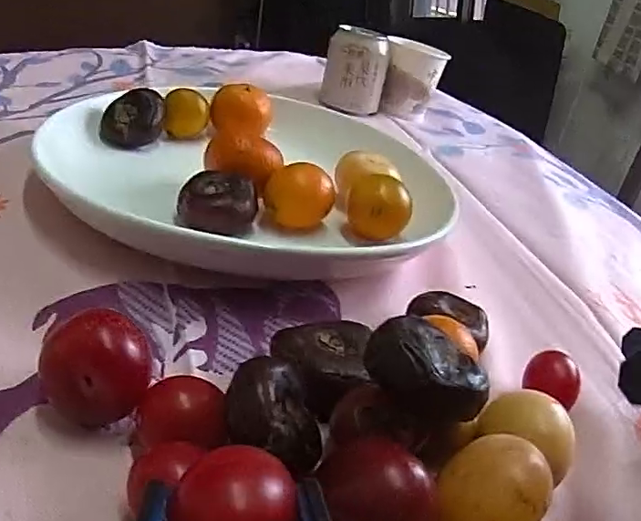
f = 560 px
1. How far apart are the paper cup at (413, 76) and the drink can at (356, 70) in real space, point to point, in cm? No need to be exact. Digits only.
7
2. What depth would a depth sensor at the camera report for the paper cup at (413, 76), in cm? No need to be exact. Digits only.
59
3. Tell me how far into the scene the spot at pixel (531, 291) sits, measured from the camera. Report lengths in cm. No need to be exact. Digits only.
33
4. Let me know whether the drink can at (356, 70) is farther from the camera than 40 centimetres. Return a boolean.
True
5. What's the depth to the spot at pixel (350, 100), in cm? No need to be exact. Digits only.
58
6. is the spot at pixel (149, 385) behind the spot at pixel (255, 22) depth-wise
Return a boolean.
False
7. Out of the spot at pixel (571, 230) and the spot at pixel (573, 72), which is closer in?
spot at pixel (571, 230)
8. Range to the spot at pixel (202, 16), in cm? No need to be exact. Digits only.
121
